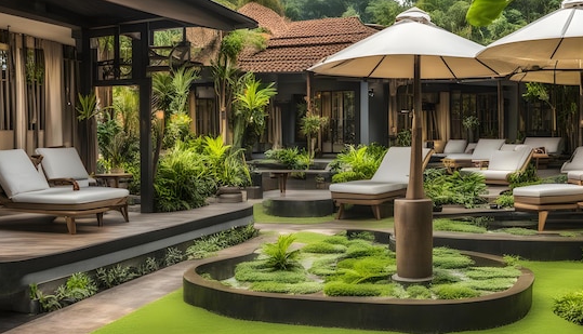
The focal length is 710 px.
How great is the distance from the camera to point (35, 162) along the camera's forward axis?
28.4 ft

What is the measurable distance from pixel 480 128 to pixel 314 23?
737 centimetres

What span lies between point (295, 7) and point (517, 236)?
37867mm

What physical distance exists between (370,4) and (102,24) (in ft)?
110

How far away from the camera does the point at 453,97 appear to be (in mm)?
25848

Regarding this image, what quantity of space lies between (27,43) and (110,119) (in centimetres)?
247

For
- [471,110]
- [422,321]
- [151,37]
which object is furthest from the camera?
[471,110]

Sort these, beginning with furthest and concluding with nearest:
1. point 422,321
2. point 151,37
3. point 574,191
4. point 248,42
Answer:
point 248,42 → point 151,37 → point 574,191 → point 422,321

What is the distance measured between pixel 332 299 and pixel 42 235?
355cm

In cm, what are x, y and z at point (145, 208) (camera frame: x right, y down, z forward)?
(-192, 54, 937)

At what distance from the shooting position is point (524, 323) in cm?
509

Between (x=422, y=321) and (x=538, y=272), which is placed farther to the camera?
(x=538, y=272)

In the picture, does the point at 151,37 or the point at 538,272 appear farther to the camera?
the point at 151,37

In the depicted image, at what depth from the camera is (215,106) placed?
2283 centimetres

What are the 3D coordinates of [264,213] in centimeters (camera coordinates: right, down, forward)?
(-47, 80, 1229)

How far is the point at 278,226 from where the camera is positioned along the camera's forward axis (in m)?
10.7

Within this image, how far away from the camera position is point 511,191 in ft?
38.4

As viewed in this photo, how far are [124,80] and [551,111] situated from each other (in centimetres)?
1996

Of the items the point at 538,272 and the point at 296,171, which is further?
the point at 296,171

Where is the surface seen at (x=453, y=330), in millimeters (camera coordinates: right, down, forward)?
(1101, 1108, 4884)

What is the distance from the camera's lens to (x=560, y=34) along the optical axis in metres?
7.84

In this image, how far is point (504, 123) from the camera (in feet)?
86.9

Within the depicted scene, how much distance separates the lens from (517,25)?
2840cm
